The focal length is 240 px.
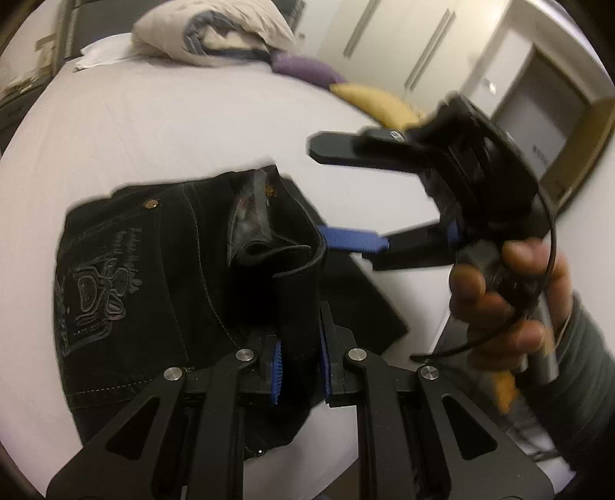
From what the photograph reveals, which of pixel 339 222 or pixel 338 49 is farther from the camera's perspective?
pixel 338 49

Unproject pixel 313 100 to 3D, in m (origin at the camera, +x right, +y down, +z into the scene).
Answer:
(0.051, -0.567, 0.788)

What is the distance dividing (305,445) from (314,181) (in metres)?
0.404

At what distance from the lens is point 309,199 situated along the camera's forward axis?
0.384 m

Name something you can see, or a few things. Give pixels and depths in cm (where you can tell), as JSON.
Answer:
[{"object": "white bed", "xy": [161, 127], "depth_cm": 38.7}, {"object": "rolled duvet", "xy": [215, 34]}]

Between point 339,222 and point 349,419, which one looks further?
point 339,222

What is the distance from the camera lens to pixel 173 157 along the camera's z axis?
0.339 meters

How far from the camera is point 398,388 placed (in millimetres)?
60

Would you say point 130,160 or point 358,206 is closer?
point 130,160

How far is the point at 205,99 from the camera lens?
0.533 meters

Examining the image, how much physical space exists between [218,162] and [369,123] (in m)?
0.713

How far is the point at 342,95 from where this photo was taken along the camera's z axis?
35.18 inches

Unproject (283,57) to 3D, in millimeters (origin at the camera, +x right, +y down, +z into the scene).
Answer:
(-82, -949, 897)

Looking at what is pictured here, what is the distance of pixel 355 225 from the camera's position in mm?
387

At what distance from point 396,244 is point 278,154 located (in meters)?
0.323

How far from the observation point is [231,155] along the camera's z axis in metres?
0.394

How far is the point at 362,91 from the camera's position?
0.832 metres

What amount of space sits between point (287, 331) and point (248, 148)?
419 millimetres
